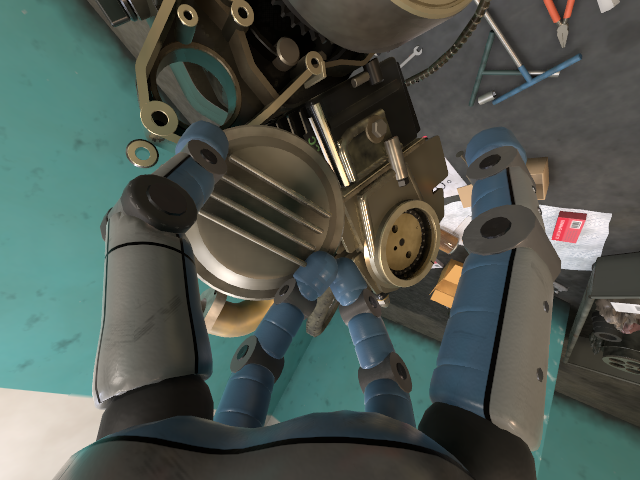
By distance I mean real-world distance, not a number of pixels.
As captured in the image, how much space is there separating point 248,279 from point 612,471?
10.373 ft

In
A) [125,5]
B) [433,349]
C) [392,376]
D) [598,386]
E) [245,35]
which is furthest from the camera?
[433,349]

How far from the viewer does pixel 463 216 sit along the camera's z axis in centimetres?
104.6

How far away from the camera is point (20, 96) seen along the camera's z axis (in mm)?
1008

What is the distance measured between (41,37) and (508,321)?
1.627 metres

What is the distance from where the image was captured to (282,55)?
170 millimetres

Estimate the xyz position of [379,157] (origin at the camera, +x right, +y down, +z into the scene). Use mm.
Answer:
(48, -66, 219)

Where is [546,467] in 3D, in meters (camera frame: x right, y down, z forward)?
(1.673, 1.680, 2.026)

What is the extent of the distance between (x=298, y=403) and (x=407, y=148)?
3226 millimetres

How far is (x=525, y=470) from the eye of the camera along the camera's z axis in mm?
36

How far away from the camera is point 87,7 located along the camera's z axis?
1090 millimetres

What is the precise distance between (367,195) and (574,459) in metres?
3.025

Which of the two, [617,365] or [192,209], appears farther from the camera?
[617,365]

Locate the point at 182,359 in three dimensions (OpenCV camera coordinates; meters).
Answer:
(-0.022, 0.019, 0.044)

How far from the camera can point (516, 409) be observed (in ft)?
0.128

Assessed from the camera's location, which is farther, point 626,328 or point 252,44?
point 626,328

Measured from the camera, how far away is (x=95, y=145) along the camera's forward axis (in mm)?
1214

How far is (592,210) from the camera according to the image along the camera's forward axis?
2.509 feet

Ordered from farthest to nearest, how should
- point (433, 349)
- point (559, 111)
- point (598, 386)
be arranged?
point (433, 349) → point (598, 386) → point (559, 111)

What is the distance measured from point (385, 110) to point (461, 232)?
105.6cm

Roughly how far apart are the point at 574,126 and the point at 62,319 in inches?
78.14

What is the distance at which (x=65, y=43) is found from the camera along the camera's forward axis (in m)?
1.066

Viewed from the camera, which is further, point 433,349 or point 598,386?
point 433,349
